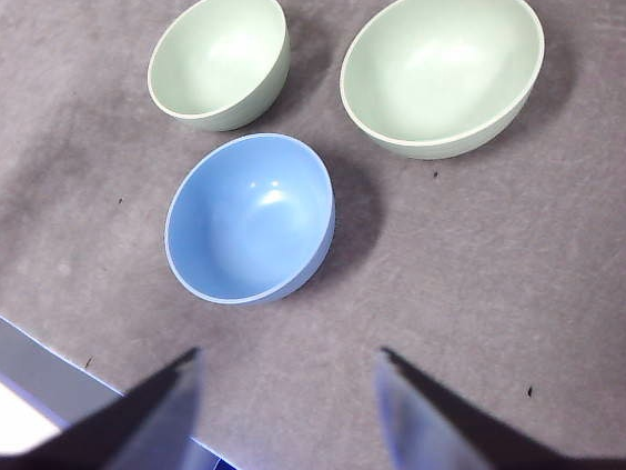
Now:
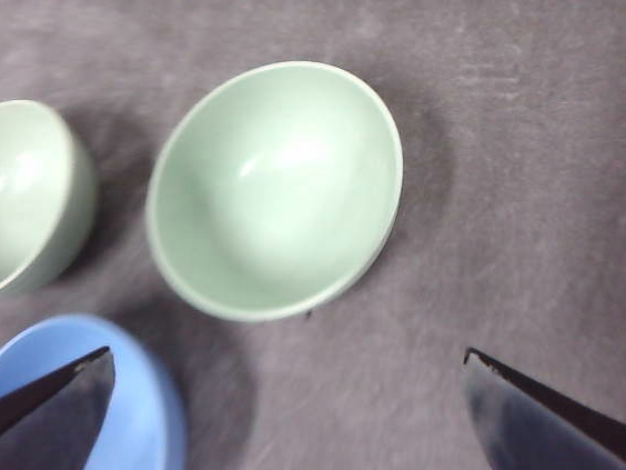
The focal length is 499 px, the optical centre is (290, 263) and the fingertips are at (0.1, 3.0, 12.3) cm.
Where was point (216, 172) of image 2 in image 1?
[389, 61]
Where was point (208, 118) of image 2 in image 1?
[394, 18]
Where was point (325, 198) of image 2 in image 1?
[467, 95]
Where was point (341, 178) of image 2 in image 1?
[483, 81]
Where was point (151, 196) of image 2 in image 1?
[342, 65]
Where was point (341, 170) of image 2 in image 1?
[485, 76]
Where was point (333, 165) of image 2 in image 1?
[479, 72]
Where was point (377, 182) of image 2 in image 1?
[514, 83]
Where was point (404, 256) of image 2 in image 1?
[520, 142]
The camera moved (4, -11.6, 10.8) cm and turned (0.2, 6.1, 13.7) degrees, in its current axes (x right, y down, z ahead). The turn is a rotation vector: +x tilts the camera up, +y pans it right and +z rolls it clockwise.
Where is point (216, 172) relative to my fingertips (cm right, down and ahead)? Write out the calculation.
In image 1: (389, 61)
Lens distortion: small
With the camera's turn undone = (389, 61) rotated by (-0.2, -6.1, -13.7) degrees = (286, 54)
Shift in y = 54 - 172 = -118 px
Pixels from centre = 54 - 263 = -209 px
Depth = (focal length * move down - pixels from centre * move ahead) / shift = (499 * (-11.6) - (-209) * 10.8) / (-118) = (-5788.4 - (-2257.2)) / (-118) = -3531.2 / (-118) = 29.9 cm
Right of the camera = (x - centre x) * depth / focal length = (216 - 290) * 29.9 / 499 = -4.4 cm
Down from the camera = (y - centre y) * depth / focal length = (172 - 263) * 29.9 / 499 = -5.5 cm
From the fingertips = (right, down, depth) - fingertips = (-4.4, -5.5, 29.9) - (0.1, 3.0, 12.3) = (-4.5, -8.5, 17.6) cm
Between the fingers? no
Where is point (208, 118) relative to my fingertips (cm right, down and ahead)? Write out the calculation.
In image 1: (394, 18)
Lens distortion: small
With the camera's turn undone = (394, 18) rotated by (-0.2, -6.1, -13.7) degrees = (280, 11)
Shift in y = 11 - 118 = -107 px
Pixels from centre = 11 - 263 = -252 px
Depth = (focal length * move down - pixels from centre * move ahead) / shift = (499 * (-11.6) - (-252) * 10.8) / (-107) = (-5788.4 - (-2721.6)) / (-107) = -3066.8 / (-107) = 28.7 cm
Right of the camera = (x - centre x) * depth / focal length = (208 - 290) * 28.7 / 499 = -4.7 cm
Down from the camera = (y - centre y) * depth / focal length = (118 - 263) * 28.7 / 499 = -8.3 cm
From the fingertips = (right, down, depth) - fingertips = (-4.7, -8.3, 28.7) - (0.1, 3.0, 12.3) = (-4.8, -11.3, 16.4) cm
Between the fingers? no
